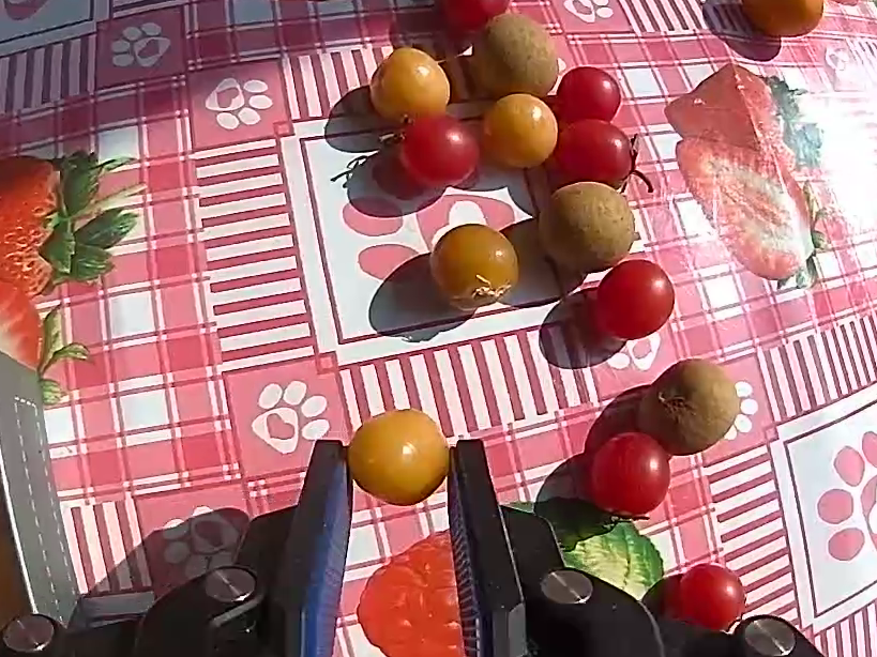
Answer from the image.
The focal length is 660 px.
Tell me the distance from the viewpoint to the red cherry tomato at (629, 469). 6.2 inches.
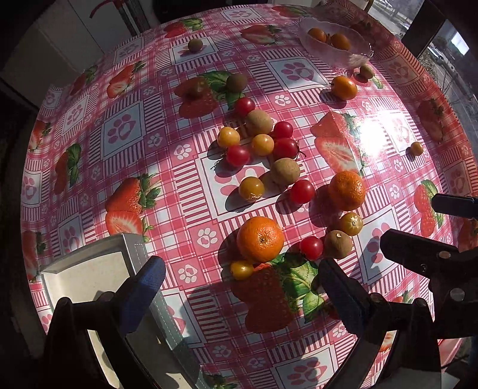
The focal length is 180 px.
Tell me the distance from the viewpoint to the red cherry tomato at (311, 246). 5.9 inches.
